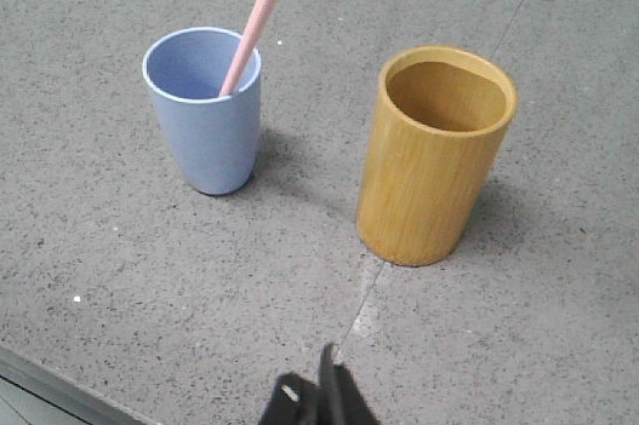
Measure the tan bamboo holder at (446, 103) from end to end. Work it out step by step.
True size: about 14.7 cm
Edges: (377, 255), (465, 51)
Size in the image = sqrt((465 - 377)^2 + (255 - 51)^2) = 222 px
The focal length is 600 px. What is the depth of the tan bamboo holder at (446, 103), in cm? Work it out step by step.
Depth = focal length * true size / size in the image = 600 * 14.7 / 222 = 39.7 cm
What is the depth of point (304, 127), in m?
0.518
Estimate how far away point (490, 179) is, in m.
0.488
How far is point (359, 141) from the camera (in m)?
0.510
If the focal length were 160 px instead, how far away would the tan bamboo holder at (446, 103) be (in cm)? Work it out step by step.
Depth = focal length * true size / size in the image = 160 * 14.7 / 222 = 10.6 cm
